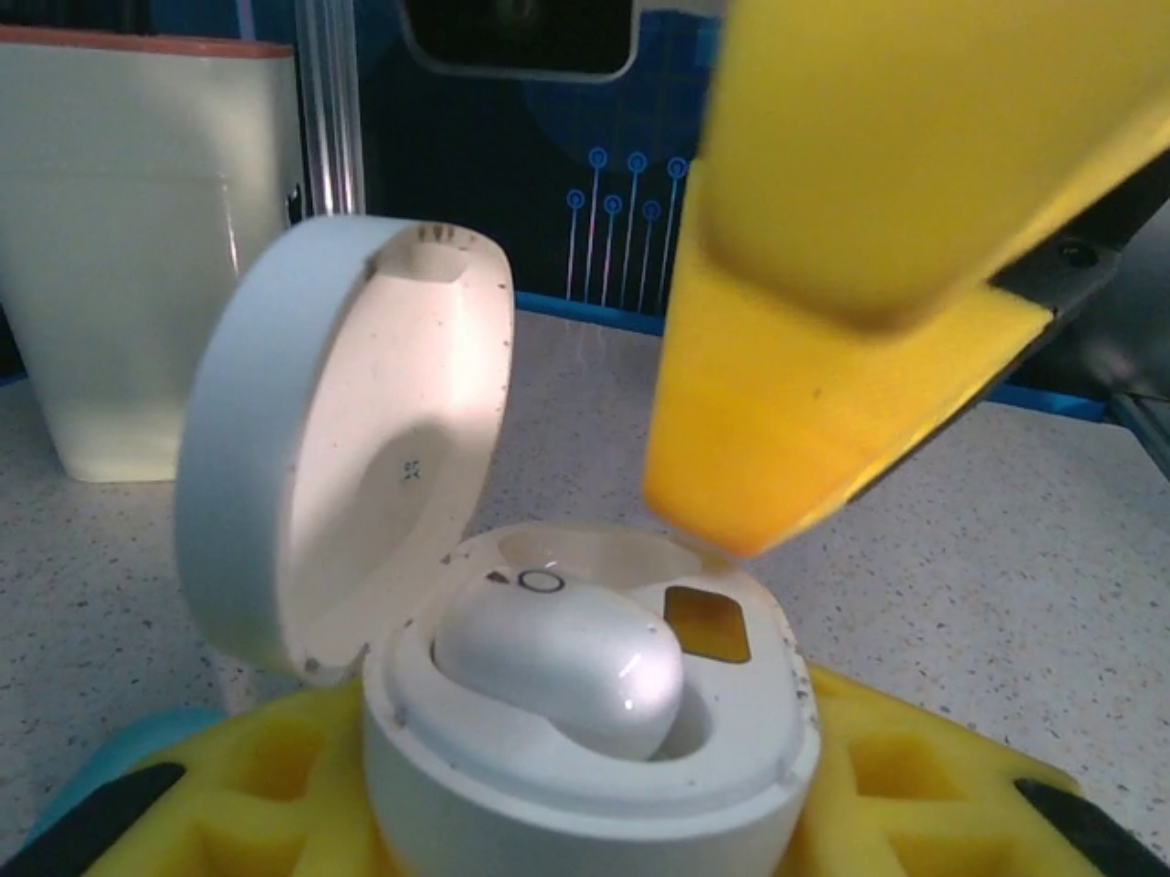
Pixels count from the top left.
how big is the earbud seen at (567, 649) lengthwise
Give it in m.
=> 0.02 meters
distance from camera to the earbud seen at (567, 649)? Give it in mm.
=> 53 millimeters
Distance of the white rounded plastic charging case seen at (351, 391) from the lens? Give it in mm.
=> 66 millimeters
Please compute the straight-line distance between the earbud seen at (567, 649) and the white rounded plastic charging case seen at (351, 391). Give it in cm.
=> 3 centimeters
